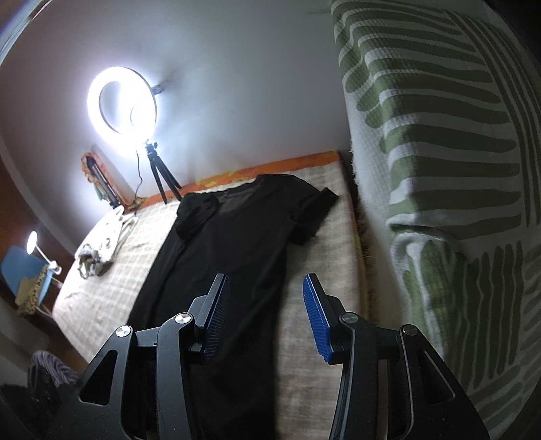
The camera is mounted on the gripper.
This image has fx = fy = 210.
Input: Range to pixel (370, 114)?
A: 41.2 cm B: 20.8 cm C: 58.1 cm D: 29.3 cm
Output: D
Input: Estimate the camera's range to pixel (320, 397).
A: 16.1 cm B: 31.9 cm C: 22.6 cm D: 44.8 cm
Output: A
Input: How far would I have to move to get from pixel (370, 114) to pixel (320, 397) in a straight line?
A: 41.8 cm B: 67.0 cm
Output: A
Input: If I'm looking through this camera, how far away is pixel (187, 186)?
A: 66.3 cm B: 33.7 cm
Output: A
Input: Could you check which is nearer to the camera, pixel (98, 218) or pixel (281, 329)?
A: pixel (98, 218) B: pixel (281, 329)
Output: B
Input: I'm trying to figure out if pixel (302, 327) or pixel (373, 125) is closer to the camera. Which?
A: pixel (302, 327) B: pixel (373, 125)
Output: A
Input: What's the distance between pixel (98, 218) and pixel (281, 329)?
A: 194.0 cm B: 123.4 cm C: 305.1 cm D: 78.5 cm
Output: B
